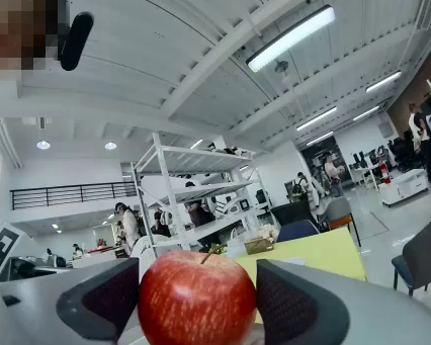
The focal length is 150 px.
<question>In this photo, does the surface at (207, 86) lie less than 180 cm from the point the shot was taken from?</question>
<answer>no</answer>
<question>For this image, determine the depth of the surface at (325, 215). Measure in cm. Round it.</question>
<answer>179 cm</answer>
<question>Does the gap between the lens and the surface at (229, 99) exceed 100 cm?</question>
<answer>yes</answer>
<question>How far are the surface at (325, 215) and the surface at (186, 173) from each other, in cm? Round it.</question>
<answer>208 cm</answer>
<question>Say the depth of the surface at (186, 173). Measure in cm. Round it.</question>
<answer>241 cm</answer>
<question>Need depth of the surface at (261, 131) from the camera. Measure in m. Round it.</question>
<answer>4.69 m</answer>
